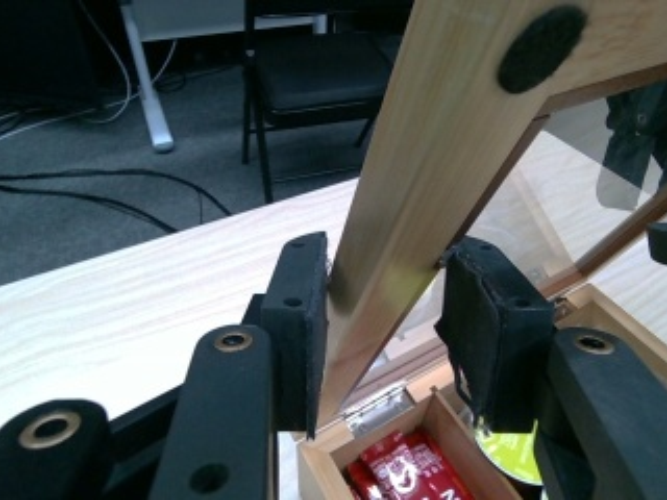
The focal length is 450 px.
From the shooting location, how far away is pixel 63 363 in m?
0.335

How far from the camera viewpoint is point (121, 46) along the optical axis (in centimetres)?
175.0

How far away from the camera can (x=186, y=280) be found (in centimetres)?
39.7

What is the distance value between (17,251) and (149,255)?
1106 millimetres

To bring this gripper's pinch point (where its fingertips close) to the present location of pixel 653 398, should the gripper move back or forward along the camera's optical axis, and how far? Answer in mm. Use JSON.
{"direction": "back", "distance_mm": 56}

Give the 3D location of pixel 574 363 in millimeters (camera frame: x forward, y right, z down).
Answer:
(64, 35, 16)

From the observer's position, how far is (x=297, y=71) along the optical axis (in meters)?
1.187

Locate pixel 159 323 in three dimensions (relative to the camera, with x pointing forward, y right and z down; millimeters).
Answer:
(363, -138, 59)

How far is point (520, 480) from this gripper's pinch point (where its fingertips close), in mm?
162

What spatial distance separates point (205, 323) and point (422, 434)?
0.622ft

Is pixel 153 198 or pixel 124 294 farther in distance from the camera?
pixel 153 198

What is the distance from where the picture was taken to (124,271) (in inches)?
15.80

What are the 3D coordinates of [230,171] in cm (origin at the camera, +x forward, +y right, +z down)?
(157.4, -35.4, -26.9)

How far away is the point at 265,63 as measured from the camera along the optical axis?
3.990ft

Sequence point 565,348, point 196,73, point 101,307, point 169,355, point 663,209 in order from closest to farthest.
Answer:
point 565,348
point 663,209
point 169,355
point 101,307
point 196,73

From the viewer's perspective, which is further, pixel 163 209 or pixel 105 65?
pixel 105 65

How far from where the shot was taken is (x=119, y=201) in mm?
1441

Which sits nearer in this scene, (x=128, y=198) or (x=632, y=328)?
(x=632, y=328)

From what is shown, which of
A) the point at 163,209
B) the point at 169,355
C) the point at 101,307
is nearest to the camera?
the point at 169,355

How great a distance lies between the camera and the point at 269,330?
7.7 centimetres

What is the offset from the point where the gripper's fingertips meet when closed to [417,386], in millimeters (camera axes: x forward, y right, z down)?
(136, 33, 68)

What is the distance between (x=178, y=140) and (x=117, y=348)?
4.907ft

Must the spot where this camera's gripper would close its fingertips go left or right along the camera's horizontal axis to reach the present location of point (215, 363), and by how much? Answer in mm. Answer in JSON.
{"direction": "left", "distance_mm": 31}

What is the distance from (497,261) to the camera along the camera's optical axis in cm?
8.9

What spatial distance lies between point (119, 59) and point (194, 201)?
75.8 centimetres

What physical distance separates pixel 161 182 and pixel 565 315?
1.444 metres

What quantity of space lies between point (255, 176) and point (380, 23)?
1450 mm
